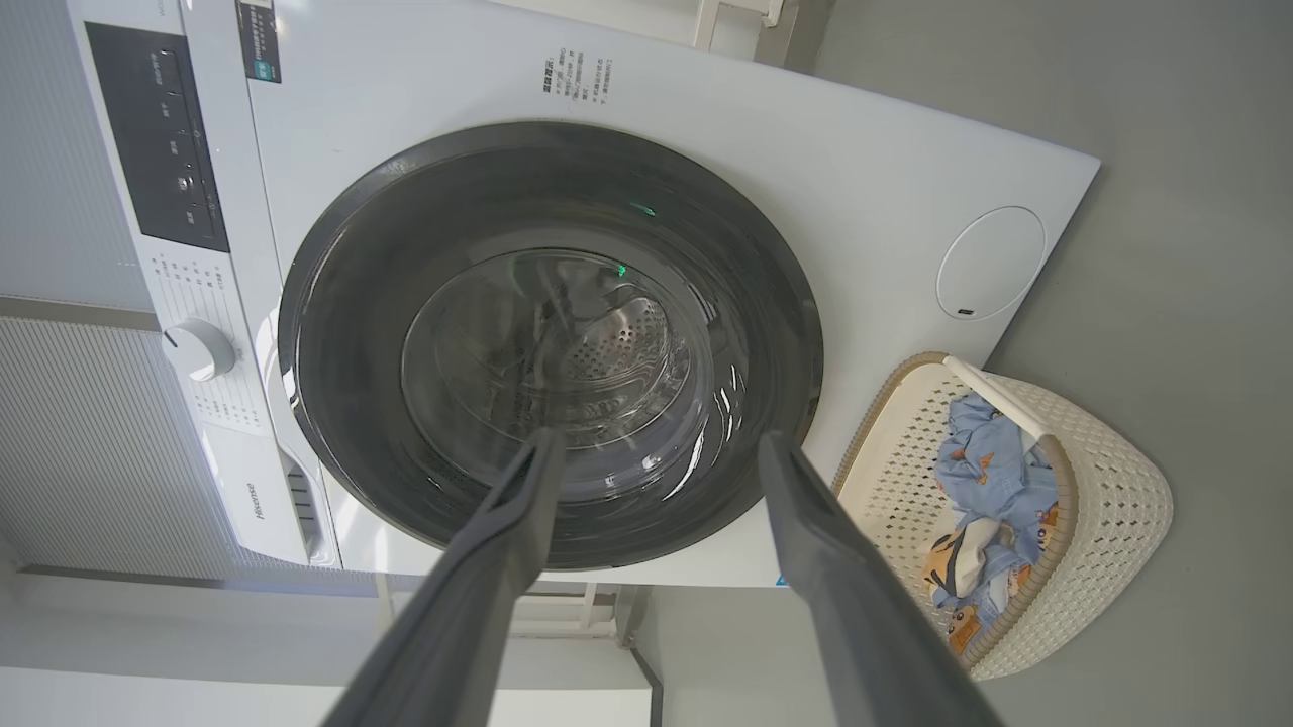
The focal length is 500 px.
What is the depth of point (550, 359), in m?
0.514
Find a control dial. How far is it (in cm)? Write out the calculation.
Location: (199, 348)
Endpoints: (182, 319), (214, 377)
Size in the image = sqrt((214 - 182)^2 + (377 - 319)^2) = 66 px
Physical size ≈ 5.4 cm
Depth = focal length * physical size / size in the image = 500 * 5.4 / 66 = 40.9 cm
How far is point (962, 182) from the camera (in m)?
0.400
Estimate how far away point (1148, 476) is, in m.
0.342
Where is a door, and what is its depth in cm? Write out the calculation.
Location: (343, 303)
Endpoints: (285, 291), (817, 396)
Size in the image = sqrt((817 - 285)^2 + (396 - 291)^2) = 542 px
Physical size ≈ 43.8 cm
Depth = focal length * physical size / size in the image = 500 * 43.8 / 542 = 40.4 cm
